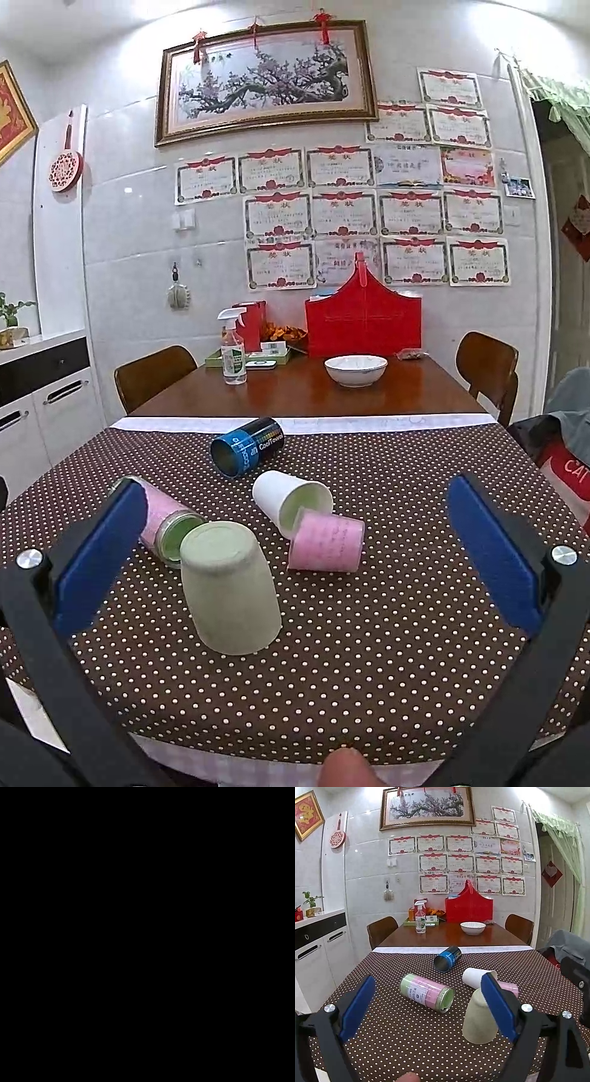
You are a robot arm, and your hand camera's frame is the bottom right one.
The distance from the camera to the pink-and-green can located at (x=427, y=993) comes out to thirty-five centimetres.
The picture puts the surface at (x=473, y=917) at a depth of one hundred thirty-five centimetres.
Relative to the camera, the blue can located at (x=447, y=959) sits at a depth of fifty-three centimetres.
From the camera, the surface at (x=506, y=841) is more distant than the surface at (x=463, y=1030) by one hundred three centimetres.
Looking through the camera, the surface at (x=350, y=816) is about one hundred nineteen centimetres away.
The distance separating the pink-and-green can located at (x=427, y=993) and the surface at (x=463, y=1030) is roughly twelve centimetres.
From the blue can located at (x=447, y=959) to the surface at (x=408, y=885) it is one hundred twelve centimetres.
